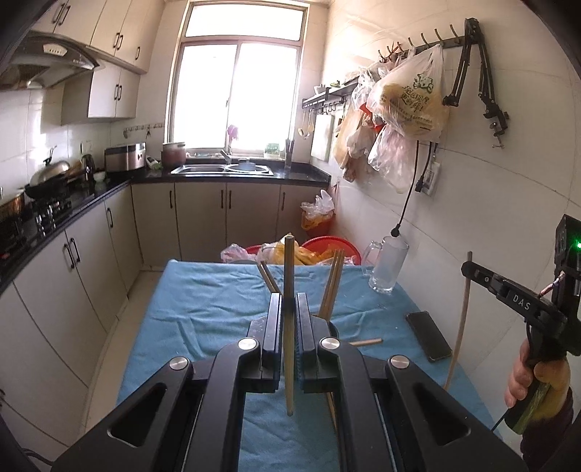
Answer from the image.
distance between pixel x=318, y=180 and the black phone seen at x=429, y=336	129 centimetres
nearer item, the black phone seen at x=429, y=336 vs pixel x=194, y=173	The black phone seen at x=429, y=336
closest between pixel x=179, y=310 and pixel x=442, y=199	Pixel x=179, y=310
